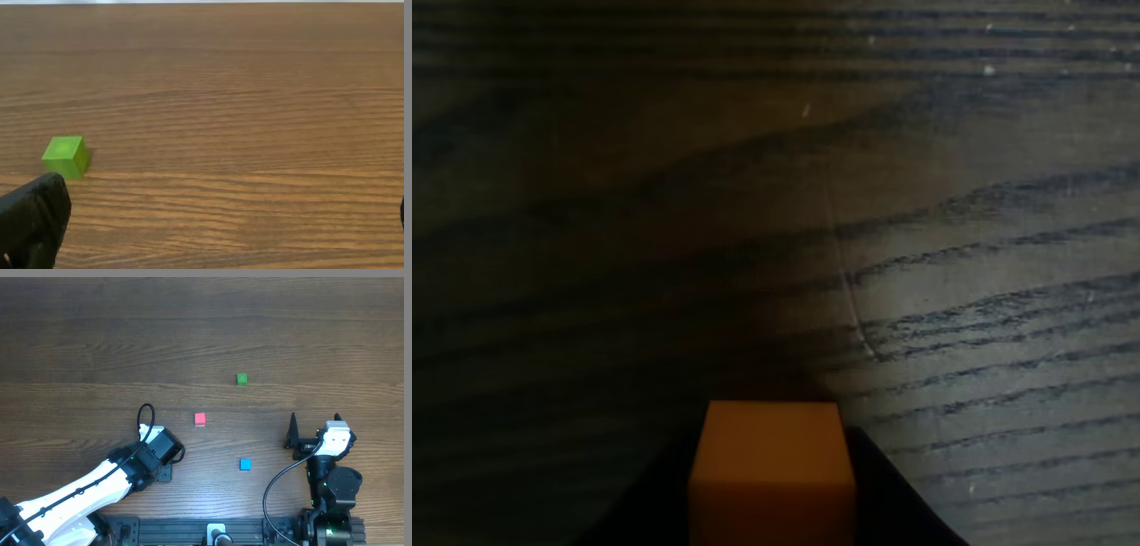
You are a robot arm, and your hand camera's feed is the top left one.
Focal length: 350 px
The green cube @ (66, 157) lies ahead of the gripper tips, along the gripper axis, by 150 mm.
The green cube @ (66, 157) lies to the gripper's left.
